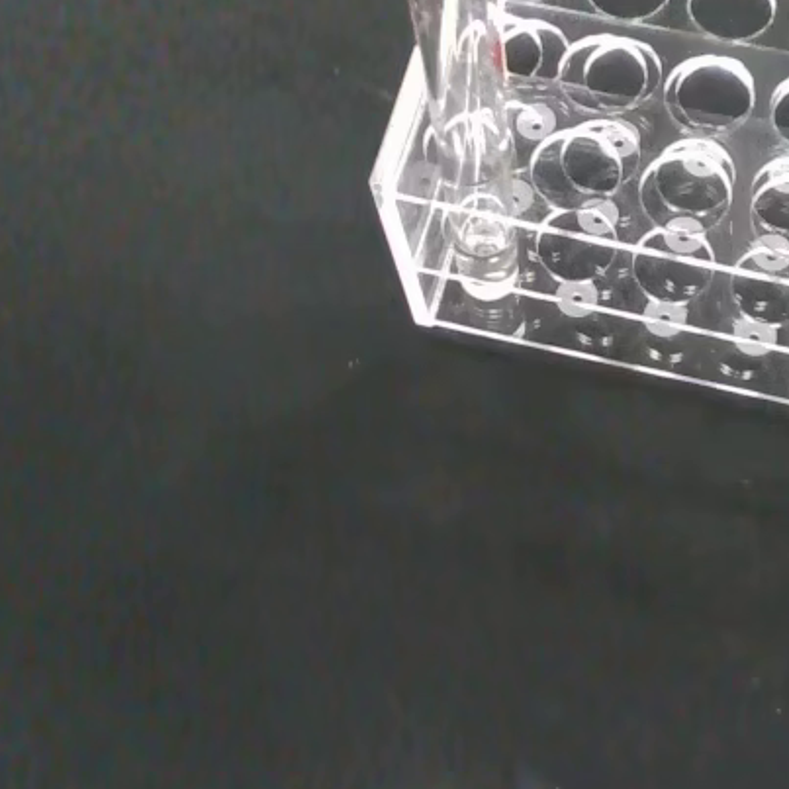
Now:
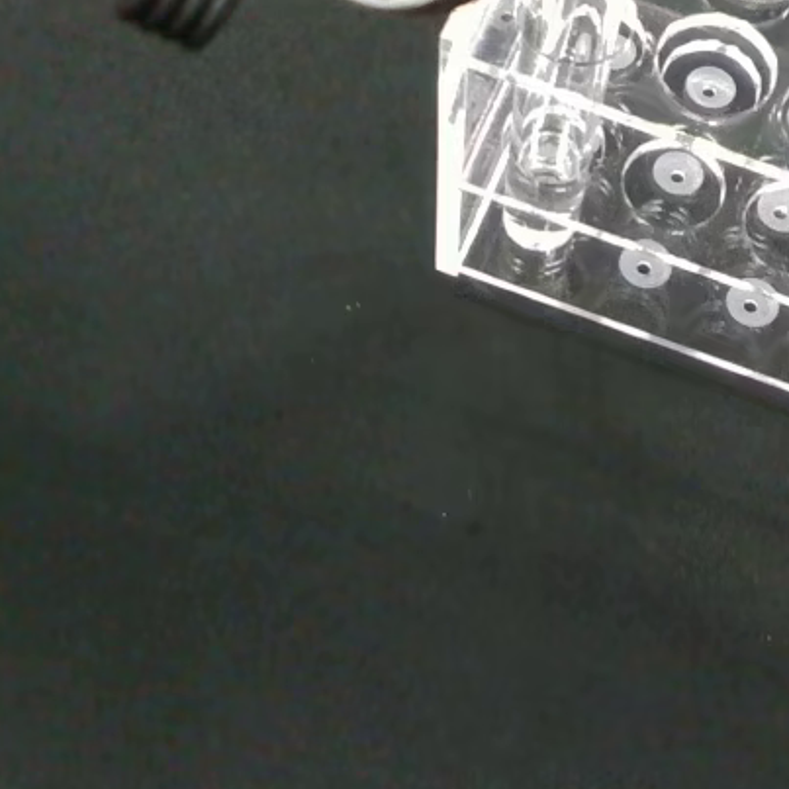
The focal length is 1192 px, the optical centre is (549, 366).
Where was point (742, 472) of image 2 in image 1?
[667, 453]
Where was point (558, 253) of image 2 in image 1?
[507, 302]
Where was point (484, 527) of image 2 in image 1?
[472, 522]
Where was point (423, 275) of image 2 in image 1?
[406, 328]
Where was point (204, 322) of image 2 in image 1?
[243, 392]
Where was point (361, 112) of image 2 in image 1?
[342, 206]
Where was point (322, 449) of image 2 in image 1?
[343, 478]
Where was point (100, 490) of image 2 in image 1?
[184, 531]
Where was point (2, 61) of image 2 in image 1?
[63, 207]
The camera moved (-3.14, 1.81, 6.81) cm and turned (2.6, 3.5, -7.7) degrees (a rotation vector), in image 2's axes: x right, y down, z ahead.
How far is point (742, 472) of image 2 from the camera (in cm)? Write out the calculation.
Match in image 1: (667, 453)
Lens distortion: small
Without the rotation = (667, 453) rotated by (-2.6, -3.5, 7.7) degrees = (578, 517)
Parallax in x = 578 - 742 = -164 px
Pixels from centre = 578 - 549 = 29 px
Depth = (focal length * move right - pixels from centre * move ahead) / parallax = (1192 * (-3.14) - 29 * 6.81) / (-164) = (-3742.88 - 197.49) / (-164) = -3940.37 / (-164) = 24.0 cm
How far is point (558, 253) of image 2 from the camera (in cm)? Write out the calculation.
Match in image 1: (507, 302)
Lens distortion: small
Without the rotation = (507, 302) rotated by (-2.6, -3.5, 7.7) degrees = (440, 346)
Parallax in x = 440 - 558 = -118 px
Pixels from centre = 440 - 549 = -109 px
Depth = (focal length * move right - pixels from centre * move ahead) / parallax = (1192 * (-3.14) - (-109) * 6.81) / (-118) = (-3742.88 - (-742.29)) / (-118) = -3000.59 / (-118) = 25.4 cm
